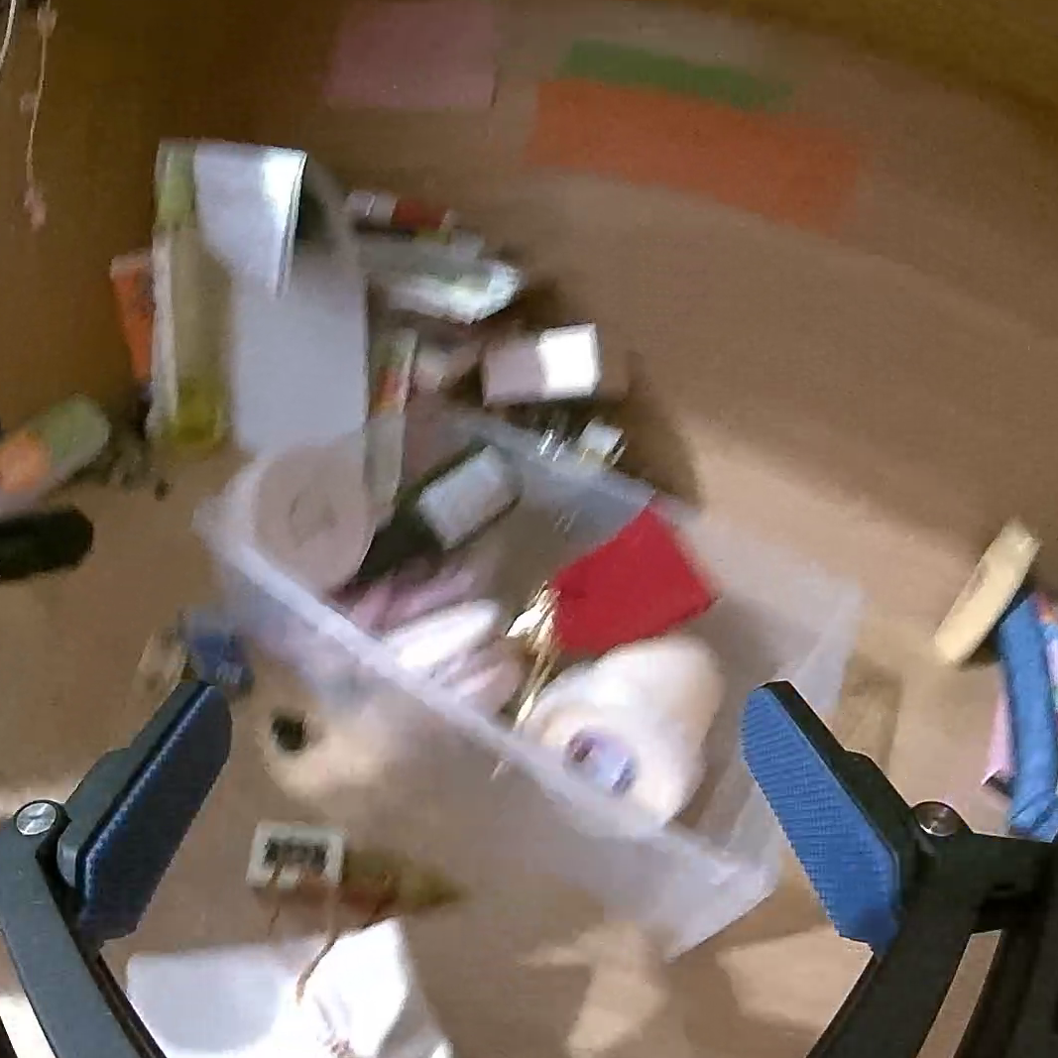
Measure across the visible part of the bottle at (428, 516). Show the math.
Physical span ≈ 3.5 cm
Edges: (408, 490), (455, 550)
Span in pixels = √((455 − 408)² + (550 − 490)²) = 76 px
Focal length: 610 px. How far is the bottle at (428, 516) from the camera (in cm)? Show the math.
Distance = focal length × physical span ÷ span in pixels = 610 × 3.5 ÷ 76 = 28.1 cm
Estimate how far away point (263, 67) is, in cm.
38.4
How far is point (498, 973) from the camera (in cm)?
16.8
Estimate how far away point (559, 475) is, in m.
0.309
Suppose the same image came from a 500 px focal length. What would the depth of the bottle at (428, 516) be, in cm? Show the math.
Distance = focal length × physical span ÷ span in pixels = 500 × 3.5 ÷ 76 = 23.0 cm
